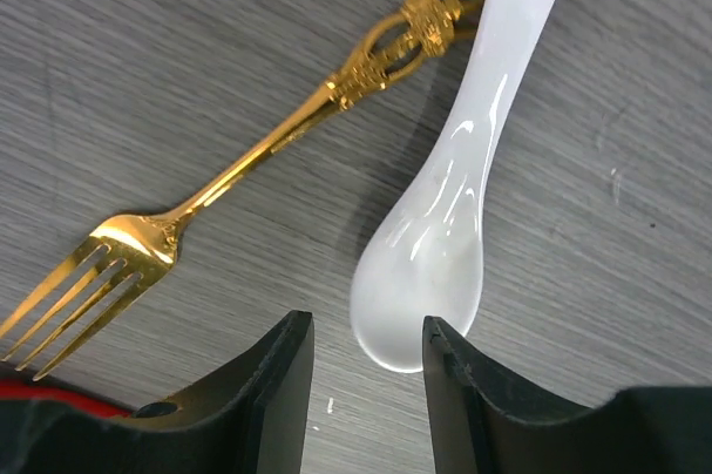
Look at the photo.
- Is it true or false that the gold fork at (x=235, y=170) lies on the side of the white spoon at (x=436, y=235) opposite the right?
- True.
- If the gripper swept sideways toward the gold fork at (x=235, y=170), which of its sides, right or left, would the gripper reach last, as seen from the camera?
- Left.
